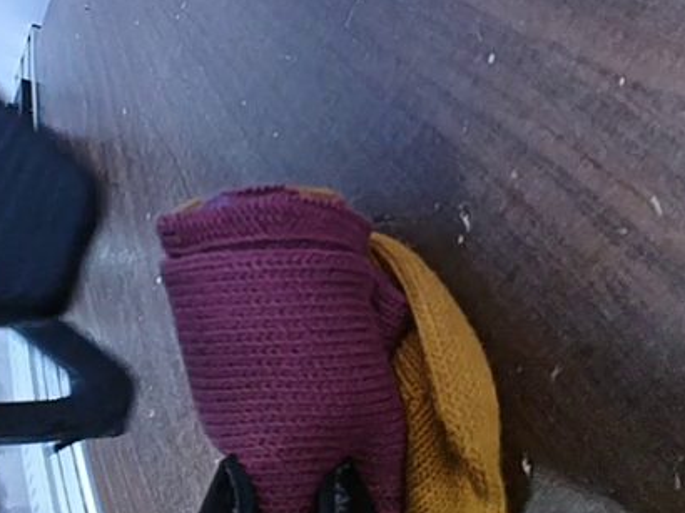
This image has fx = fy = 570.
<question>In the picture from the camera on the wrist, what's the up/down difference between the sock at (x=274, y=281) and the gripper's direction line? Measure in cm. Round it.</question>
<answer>4 cm up in the tool frame.</answer>
